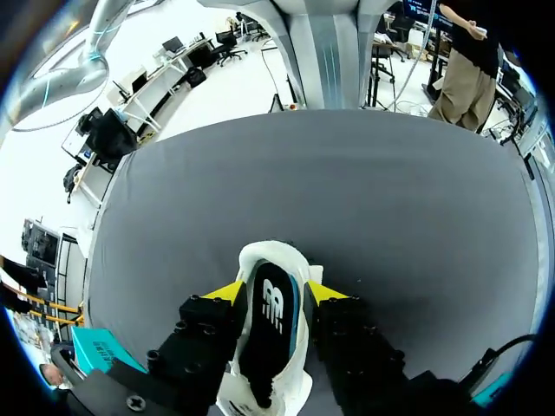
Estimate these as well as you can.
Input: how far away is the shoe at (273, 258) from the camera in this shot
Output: 14.1 cm.
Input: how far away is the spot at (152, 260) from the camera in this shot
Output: 31.6 cm.
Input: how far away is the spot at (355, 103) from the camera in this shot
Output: 62.7 cm.
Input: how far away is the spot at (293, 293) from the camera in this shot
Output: 14.1 cm.
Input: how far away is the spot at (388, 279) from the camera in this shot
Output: 20.1 cm.
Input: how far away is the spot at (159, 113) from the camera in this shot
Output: 257.9 cm.
